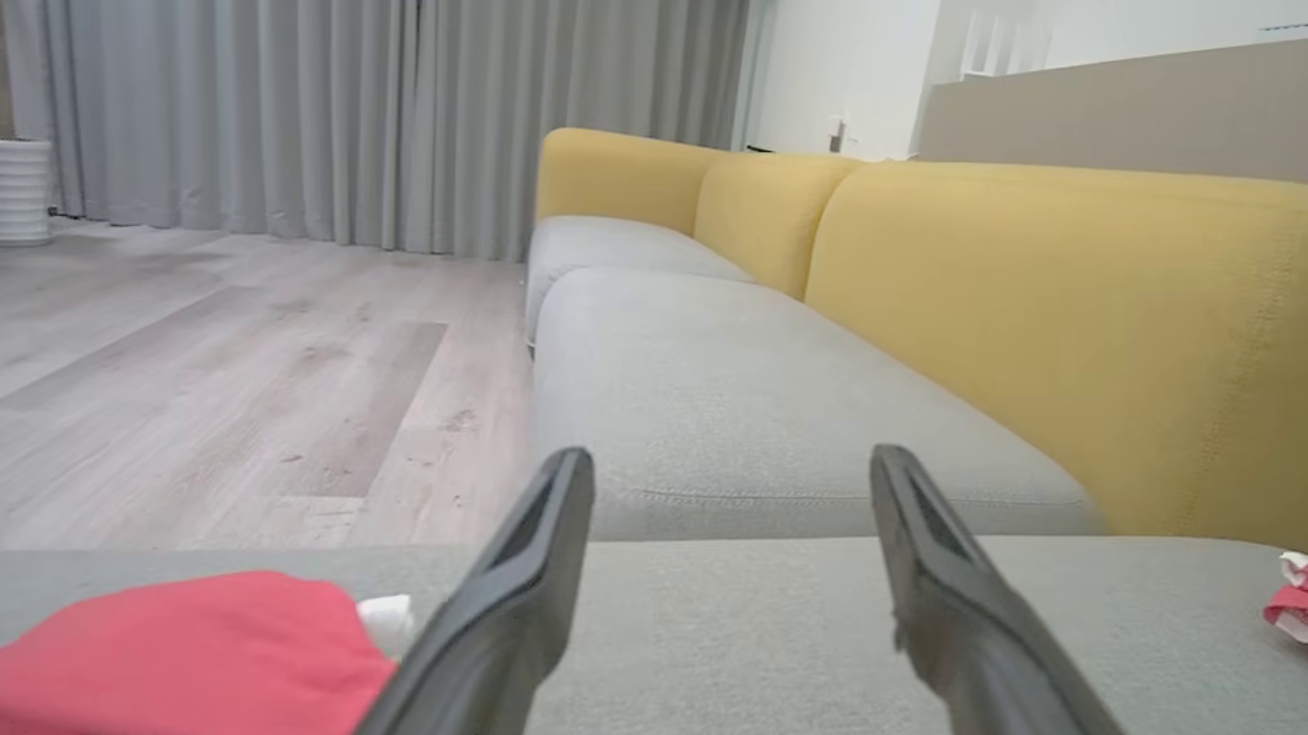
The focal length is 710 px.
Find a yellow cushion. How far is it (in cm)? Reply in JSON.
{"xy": [1186, 321], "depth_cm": 71.3}
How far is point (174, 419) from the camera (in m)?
1.32
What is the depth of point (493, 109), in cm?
333.8
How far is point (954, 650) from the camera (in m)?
0.07
